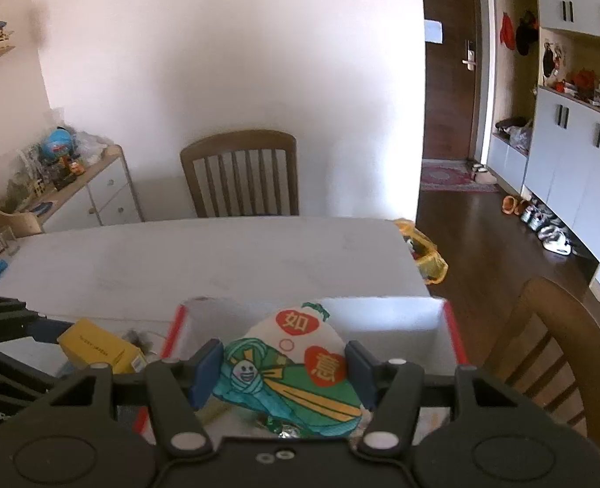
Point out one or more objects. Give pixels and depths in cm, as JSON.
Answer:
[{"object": "slatted brown wooden chair", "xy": [241, 173], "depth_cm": 128.6}, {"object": "white table", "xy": [214, 257], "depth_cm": 57.7}, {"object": "white sideboard", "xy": [91, 191], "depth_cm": 104.9}]

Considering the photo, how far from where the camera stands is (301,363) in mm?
125

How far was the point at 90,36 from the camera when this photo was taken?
0.948 meters

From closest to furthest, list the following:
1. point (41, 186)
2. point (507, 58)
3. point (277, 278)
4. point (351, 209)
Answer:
point (277, 278) → point (41, 186) → point (351, 209) → point (507, 58)

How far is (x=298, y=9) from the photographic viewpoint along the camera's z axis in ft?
3.149

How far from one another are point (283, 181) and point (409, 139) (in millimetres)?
550

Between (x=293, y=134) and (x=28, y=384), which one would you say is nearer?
(x=28, y=384)

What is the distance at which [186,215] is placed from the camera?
1.455 metres

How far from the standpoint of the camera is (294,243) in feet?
1.951

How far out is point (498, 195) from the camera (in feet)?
7.750

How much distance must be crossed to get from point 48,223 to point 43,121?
0.691 meters

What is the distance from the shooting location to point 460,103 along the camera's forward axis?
2.527m

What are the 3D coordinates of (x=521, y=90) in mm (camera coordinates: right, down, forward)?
(1981, -1414, 2188)

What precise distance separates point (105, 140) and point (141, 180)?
0.865 ft

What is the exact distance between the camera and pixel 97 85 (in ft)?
3.556

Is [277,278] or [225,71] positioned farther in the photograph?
[225,71]

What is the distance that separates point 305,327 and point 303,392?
2.9 cm

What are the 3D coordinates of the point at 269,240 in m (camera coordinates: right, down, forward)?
(-0.057, -0.007, 0.607)
